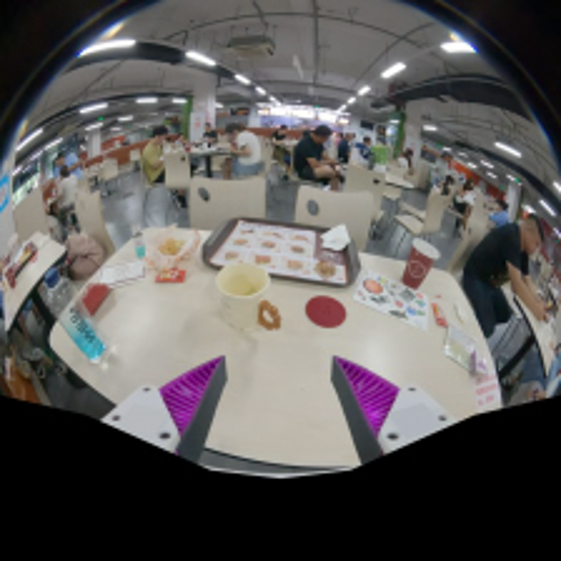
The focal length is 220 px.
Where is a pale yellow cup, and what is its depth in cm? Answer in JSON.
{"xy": [241, 286], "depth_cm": 41.5}
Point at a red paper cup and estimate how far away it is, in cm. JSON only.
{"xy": [422, 259], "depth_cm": 48.2}
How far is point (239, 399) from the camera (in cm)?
30.0
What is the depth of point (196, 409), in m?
0.080
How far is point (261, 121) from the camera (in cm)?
596.7
